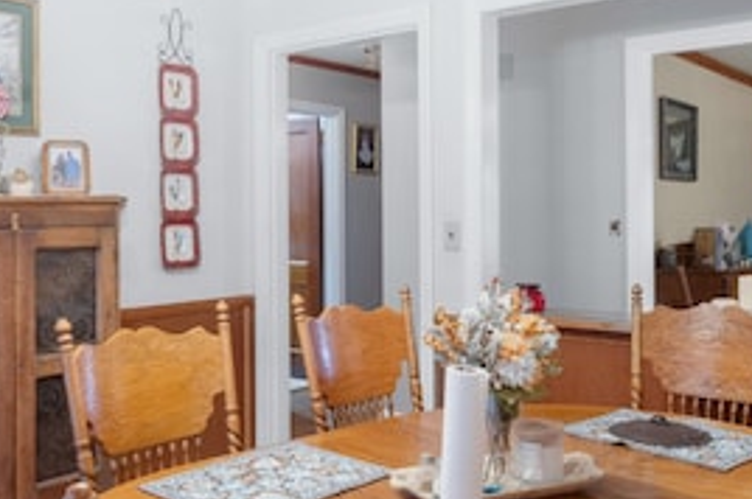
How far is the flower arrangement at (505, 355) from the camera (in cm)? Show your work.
Edge pixels: (437, 308), (532, 397)
True size ≈ 21.0 cm
Size in the image = sqrt((532 - 437)^2 + (397 - 308)^2) = 130 px
Focal length ≈ 910 px
Distance from the camera = focal length * true size / size in the image = 910 * 21.0 / 130 = 147.0 cm
